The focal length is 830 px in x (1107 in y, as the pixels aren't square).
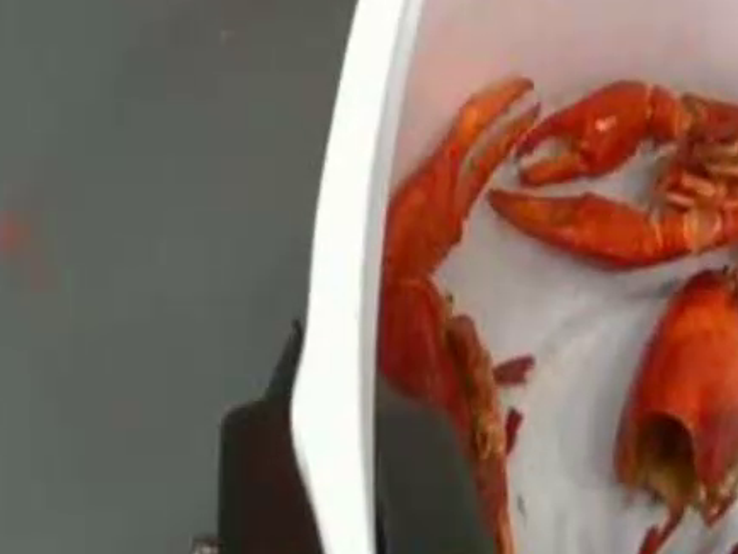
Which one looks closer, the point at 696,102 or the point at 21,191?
the point at 21,191

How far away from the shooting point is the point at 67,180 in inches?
7.05

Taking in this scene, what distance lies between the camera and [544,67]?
0.171 m

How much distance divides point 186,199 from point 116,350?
1.26 inches

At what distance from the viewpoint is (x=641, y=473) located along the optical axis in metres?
0.189

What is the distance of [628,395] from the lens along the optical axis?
193mm

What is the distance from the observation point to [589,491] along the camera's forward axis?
18.7 cm

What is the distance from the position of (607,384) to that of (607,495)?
0.018 metres

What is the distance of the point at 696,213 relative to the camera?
0.193 meters

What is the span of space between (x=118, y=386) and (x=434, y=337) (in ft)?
0.217

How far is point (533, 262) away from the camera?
184 millimetres

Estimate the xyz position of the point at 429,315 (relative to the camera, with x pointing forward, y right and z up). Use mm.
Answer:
(163, 11, -6)

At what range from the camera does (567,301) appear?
18.9cm

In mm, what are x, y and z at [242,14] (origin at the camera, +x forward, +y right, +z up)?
(207, -32, 48)

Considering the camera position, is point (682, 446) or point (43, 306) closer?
point (43, 306)

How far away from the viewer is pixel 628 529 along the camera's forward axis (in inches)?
7.42

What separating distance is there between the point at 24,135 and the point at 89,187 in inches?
0.68

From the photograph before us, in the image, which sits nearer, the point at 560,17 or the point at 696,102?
the point at 560,17

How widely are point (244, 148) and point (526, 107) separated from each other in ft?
0.211

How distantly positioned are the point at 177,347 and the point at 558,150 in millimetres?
86

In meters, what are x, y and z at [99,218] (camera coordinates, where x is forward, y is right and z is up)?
(0.179, -0.060, 0.010)
